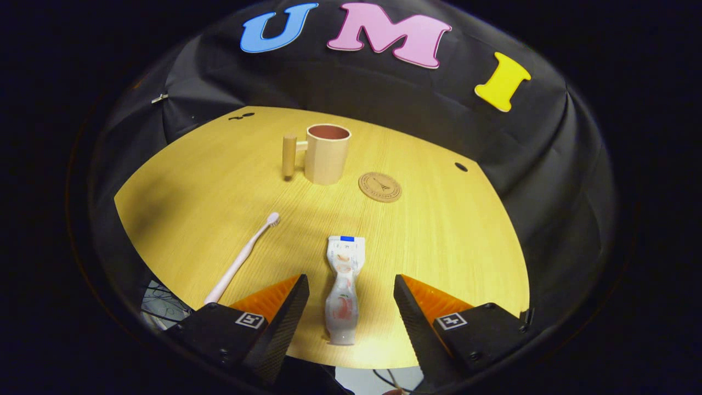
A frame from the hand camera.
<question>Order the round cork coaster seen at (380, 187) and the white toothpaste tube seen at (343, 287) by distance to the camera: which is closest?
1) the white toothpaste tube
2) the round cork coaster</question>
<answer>1</answer>
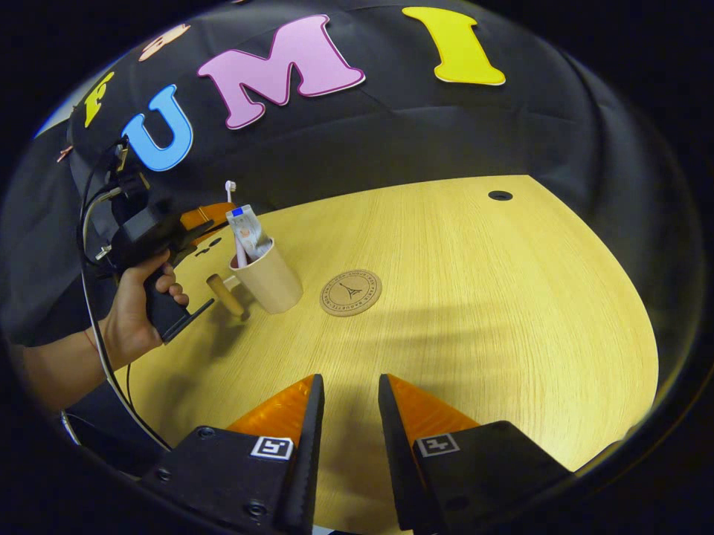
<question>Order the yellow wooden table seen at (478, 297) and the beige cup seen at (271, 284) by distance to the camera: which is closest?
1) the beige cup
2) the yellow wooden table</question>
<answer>2</answer>
